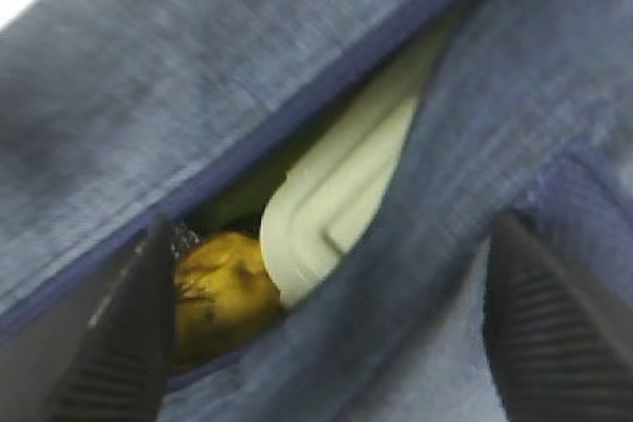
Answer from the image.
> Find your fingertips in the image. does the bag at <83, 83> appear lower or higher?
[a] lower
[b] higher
[b] higher
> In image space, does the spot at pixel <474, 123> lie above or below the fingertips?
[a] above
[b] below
[a] above
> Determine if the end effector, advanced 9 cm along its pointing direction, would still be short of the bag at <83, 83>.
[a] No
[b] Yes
[a] No
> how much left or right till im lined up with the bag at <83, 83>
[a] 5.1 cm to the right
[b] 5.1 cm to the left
[b] 5.1 cm to the left
